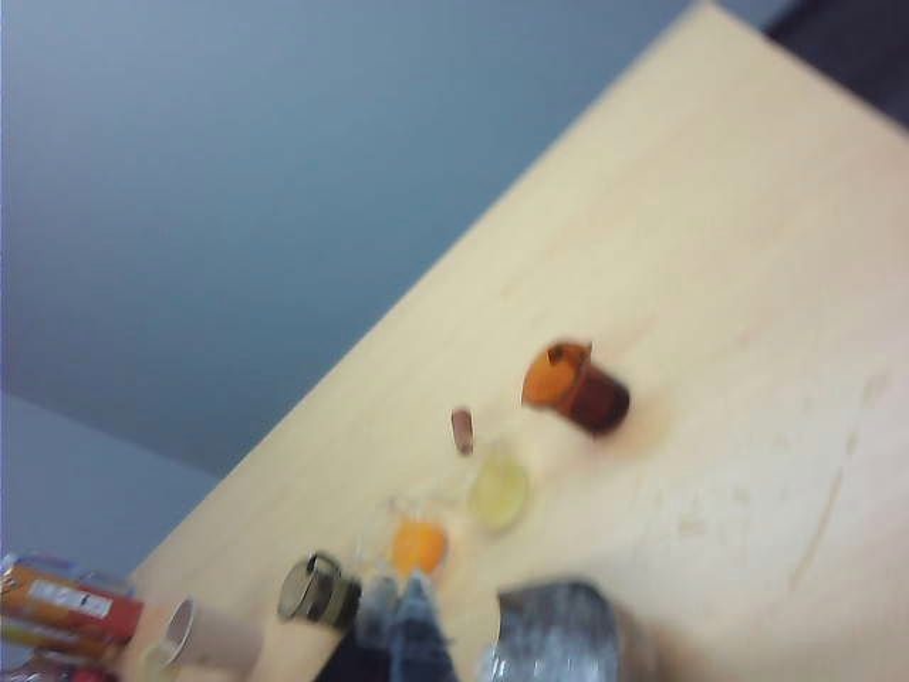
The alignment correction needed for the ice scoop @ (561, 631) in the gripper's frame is 6.5 cm right and 27.2 cm down.
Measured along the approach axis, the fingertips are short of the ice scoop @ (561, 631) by 18.0 cm.
